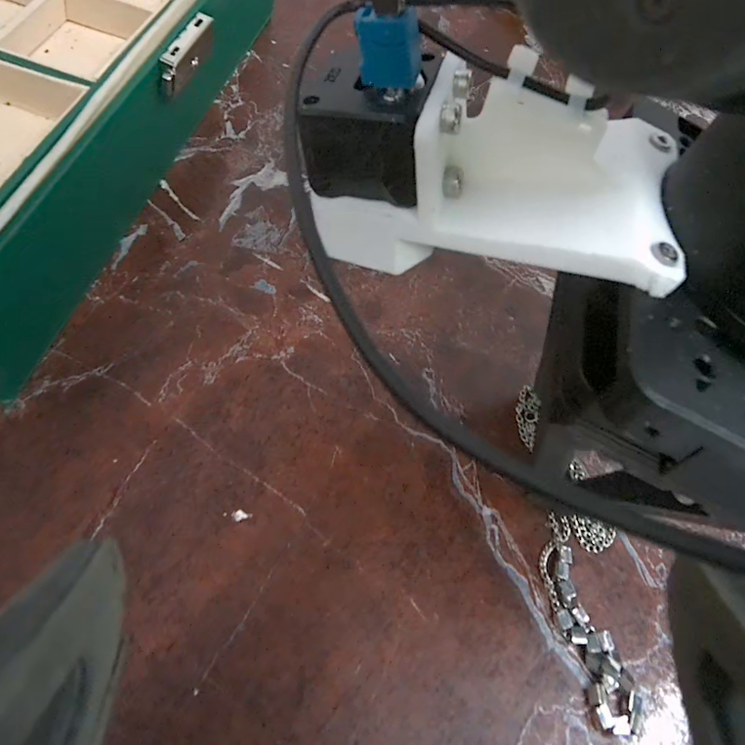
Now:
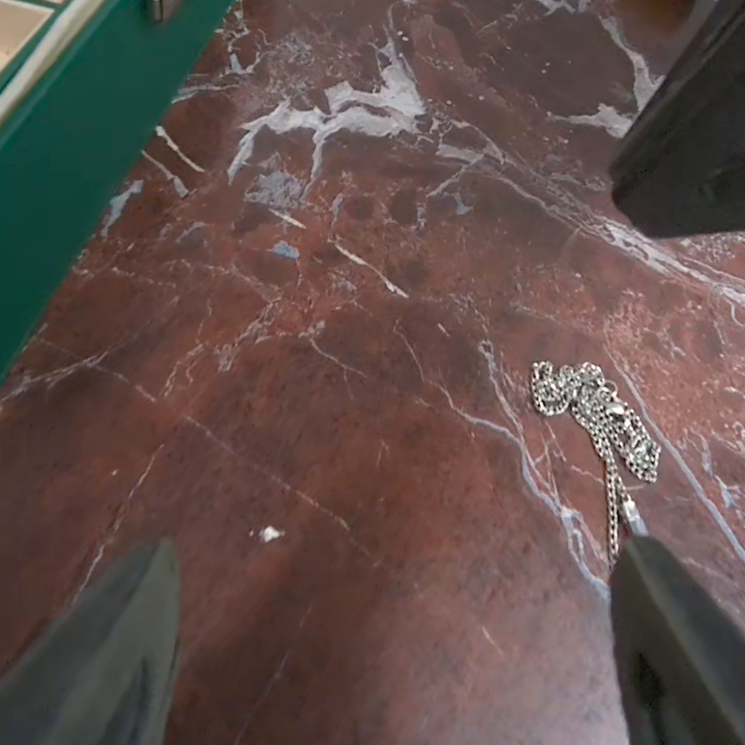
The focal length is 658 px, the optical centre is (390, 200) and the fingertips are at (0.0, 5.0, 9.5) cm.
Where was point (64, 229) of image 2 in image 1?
[85, 262]
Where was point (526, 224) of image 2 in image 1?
[470, 273]
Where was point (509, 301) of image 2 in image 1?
[450, 337]
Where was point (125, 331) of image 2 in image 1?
[128, 348]
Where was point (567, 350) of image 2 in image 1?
[497, 379]
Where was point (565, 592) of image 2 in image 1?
[481, 574]
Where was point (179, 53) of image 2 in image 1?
[183, 120]
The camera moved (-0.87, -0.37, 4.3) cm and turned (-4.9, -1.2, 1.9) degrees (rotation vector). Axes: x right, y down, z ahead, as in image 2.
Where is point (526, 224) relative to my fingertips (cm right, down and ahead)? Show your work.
Match in image 1: (470, 273)
Lens distortion: small
Corrected for the turn = (470, 273) rotated by (4.9, 1.2, -1.9) degrees = (485, 214)
Shift in x = 485 − 526 = -41 px
Pixels from centre = 485 − 390 = 95 px
Depth = (focal length × move right − pixels from centre × move ahead) ÷ shift = (658 × (-0.87) − 95 × 4.3) ÷ (-41) = (-572.46 − 408.5) ÷ (-41) = -980.96 ÷ (-41) = 23.9 cm
Right of the camera = (x − centre x) × depth ÷ focal length = (526 − 390) × 23.9 ÷ 658 = 4.9 cm
Down from the camera = (y − centre y) × depth ÷ focal length = (224 − 200) × 23.9 ÷ 658 = 0.9 cm
From the fingertips = (right, down, depth) − fingertips = (4.9, 0.9, 23.9) − (0.0, 5.0, 9.5) = (4.9, -4.1, 14.4) cm
If I closed now, would that point be between the fingertips? no
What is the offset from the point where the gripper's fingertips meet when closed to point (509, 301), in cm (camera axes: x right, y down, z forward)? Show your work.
Match in image 1: (450, 337)
Lens distortion: small
Corrected for the turn = (450, 337) rotated by (4.9, 1.2, -1.9) degrees = (467, 277)
Shift in x = 467 − 509 = -42 px
Pixels from centre = 467 − 390 = 77 px
Depth = (focal length × move right − pixels from centre × move ahead) ÷ shift = (658 × (-0.87) − 77 × 4.3) ÷ (-42) = (-572.46 − 331.1) ÷ (-42) = -903.56 ÷ (-42) = 21.5 cm
Right of the camera ≈ 3.9 cm
Down from the camera ≈ 3.1 cm
From the fingertips = (right, down, depth) − fingertips = (3.9, 3.1, 21.5) − (0.0, 5.0, 9.5) = (3.9, -1.9, 12.0) cm
If I closed now, would that point be between the fingertips? no
